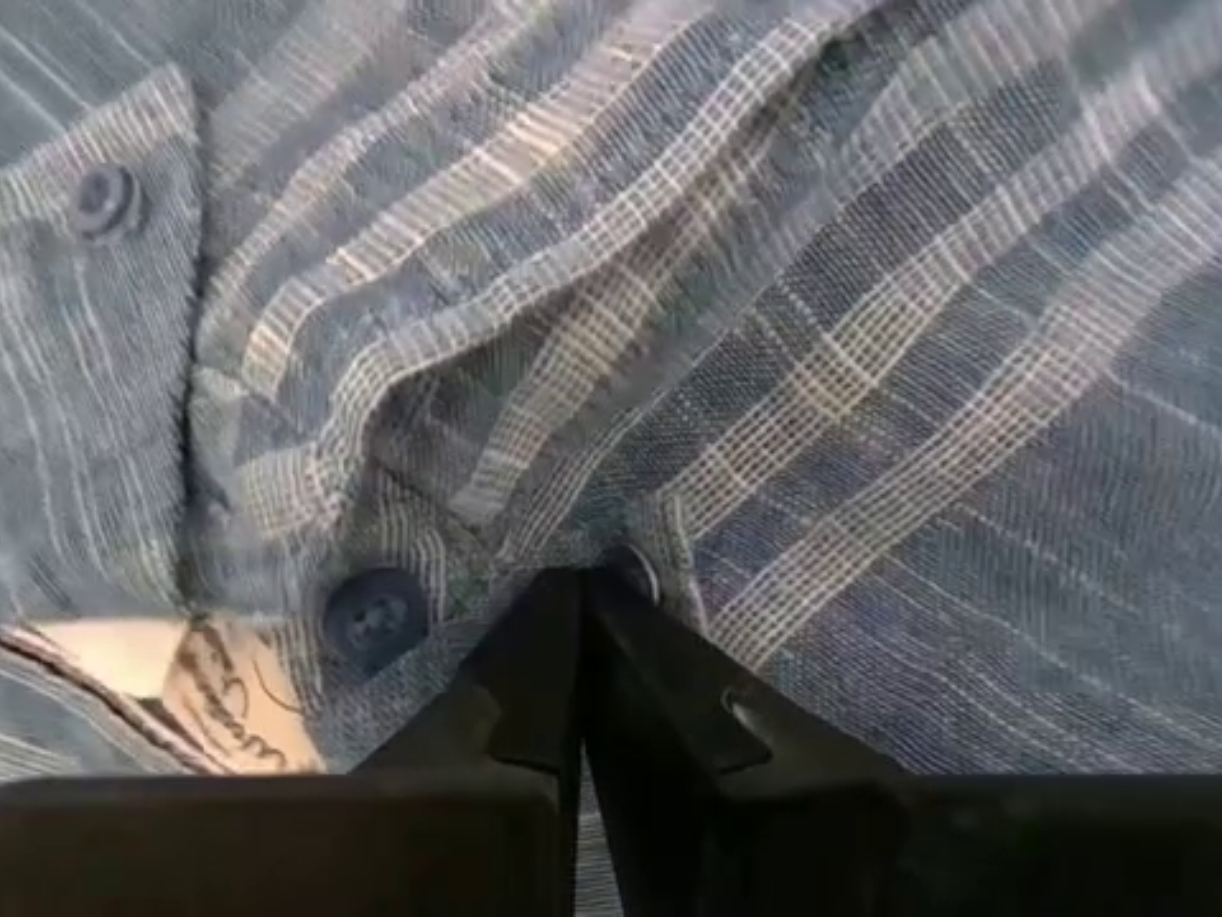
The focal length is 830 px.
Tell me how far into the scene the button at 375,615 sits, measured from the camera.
10.5 cm
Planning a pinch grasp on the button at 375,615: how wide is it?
1.4 cm
